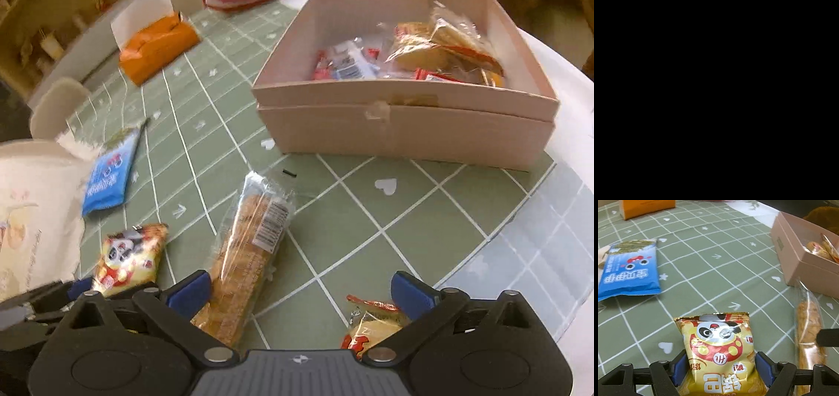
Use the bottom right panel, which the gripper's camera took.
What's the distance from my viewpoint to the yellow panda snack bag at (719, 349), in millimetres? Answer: roughly 131mm
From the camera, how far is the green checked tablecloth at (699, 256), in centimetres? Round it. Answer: roughly 28cm
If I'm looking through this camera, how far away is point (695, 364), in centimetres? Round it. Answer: roughly 12cm
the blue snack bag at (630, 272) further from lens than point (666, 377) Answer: yep
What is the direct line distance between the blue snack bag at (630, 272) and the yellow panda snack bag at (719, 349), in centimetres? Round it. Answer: roughly 17cm
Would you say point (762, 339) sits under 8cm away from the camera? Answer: nope
